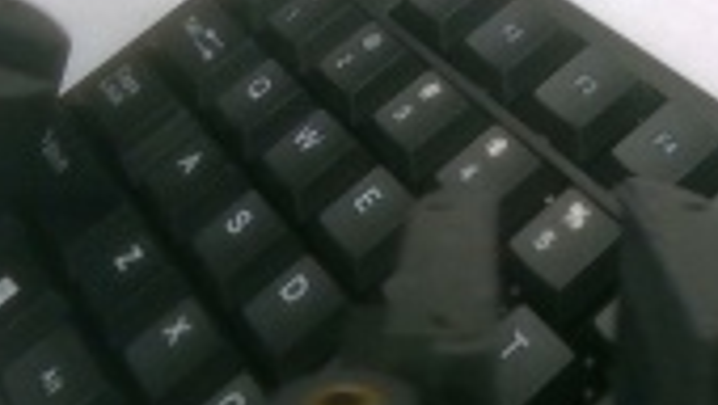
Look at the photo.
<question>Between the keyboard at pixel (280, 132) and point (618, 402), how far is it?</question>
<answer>81mm</answer>
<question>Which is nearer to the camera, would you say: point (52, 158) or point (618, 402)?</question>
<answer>point (618, 402)</answer>
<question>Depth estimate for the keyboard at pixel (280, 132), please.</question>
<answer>171mm</answer>
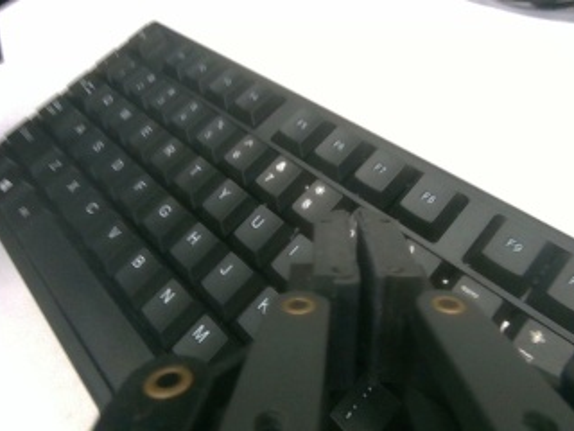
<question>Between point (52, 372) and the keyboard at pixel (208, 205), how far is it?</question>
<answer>85mm</answer>
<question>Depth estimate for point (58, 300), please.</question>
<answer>145mm</answer>
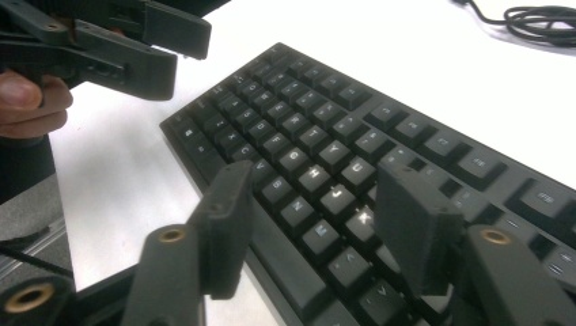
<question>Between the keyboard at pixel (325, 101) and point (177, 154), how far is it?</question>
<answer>112mm</answer>
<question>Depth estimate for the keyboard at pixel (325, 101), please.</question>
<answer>198mm</answer>
